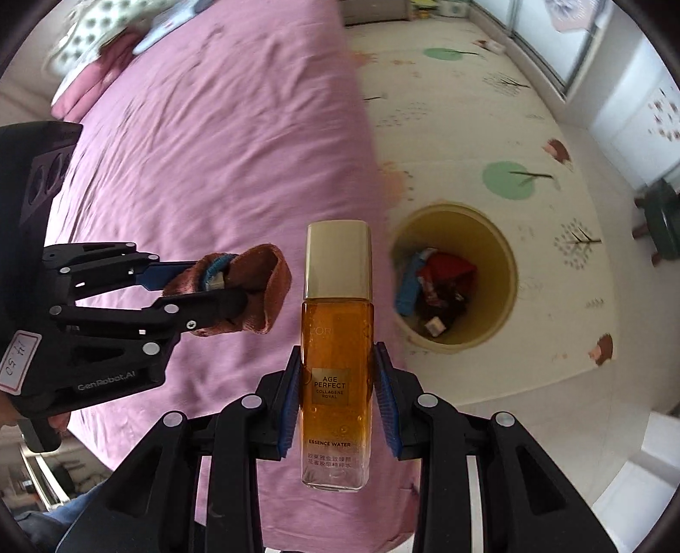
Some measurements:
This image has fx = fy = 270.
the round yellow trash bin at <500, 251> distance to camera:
18.7 in
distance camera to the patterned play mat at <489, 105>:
30.6 in
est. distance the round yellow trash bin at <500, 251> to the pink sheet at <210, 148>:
22.1 in
